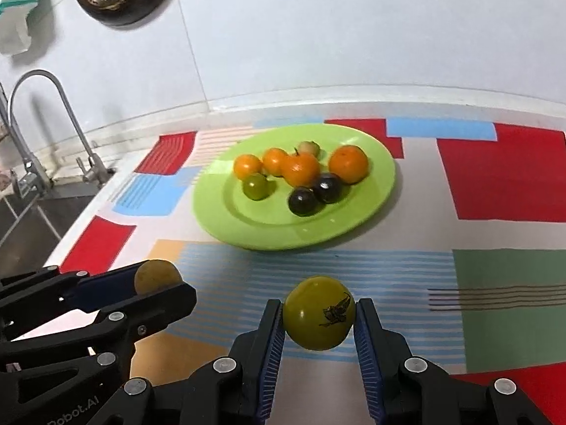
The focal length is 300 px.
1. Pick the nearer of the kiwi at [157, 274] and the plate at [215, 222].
Out of the kiwi at [157, 274] and the plate at [215, 222], closest to the camera is the kiwi.
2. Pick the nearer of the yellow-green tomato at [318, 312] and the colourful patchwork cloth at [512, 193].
Out of the yellow-green tomato at [318, 312] and the colourful patchwork cloth at [512, 193], closest to the camera is the yellow-green tomato.
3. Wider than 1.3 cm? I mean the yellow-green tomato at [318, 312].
Yes.
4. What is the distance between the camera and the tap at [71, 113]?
In this image, the depth of the tap at [71, 113] is roughly 35.7 cm.
